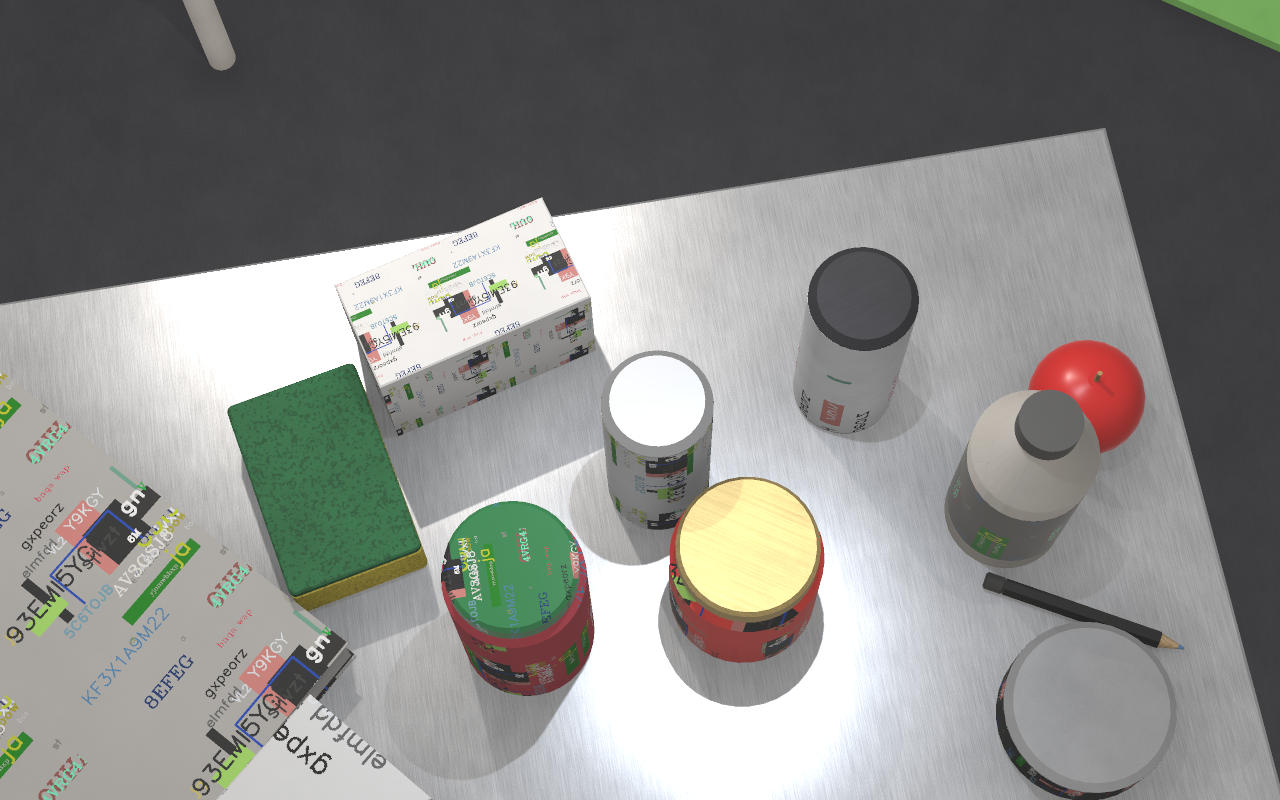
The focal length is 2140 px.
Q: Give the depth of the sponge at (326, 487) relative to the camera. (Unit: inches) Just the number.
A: 42.8
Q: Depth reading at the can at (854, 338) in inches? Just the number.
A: 39.7
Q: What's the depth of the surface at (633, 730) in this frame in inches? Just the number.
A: 42.7
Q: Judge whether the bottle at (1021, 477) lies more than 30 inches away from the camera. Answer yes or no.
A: yes
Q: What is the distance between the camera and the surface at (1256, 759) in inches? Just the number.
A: 42.3
